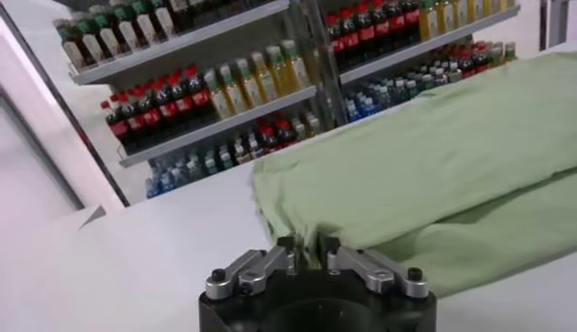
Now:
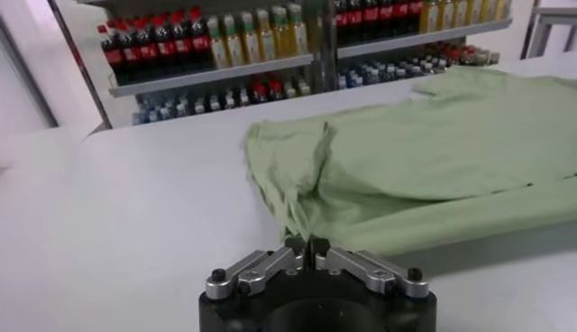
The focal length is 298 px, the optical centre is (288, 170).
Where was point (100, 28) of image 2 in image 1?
[103, 104]
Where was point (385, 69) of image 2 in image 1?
[393, 84]
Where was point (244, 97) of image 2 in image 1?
[253, 142]
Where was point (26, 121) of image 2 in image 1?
[52, 203]
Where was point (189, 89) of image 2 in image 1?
[198, 145]
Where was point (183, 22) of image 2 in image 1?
[181, 81]
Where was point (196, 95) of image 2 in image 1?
[205, 149]
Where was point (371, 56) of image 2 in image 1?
[376, 74]
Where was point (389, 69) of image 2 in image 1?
[398, 83]
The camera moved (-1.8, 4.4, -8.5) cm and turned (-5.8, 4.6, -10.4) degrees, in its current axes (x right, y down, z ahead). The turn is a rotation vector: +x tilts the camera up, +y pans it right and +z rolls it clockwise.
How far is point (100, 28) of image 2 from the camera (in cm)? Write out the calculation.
In image 1: (103, 104)
Lens distortion: small
Without the rotation = (103, 104) rotated by (5.8, -4.6, 10.4) degrees = (80, 29)
Parallax in x = 80 - 100 = -20 px
Pixels from centre = 80 - 288 = -208 px
Depth = (focal length * move right - pixels from centre * move ahead) / parallax = (298 * (-1.8) - (-208) * (-8.5)) / (-20) = (-536.4 - 1768) / (-20) = -2304.4 / (-20) = 115.2 cm
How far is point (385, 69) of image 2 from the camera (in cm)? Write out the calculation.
In image 1: (393, 84)
Lens distortion: small
Without the rotation = (393, 84) rotated by (5.8, -4.6, 10.4) degrees = (386, 72)
Parallax in y = 72 - 69 = 3 px, too small to triangulate
Depth ≈ 147.0 cm
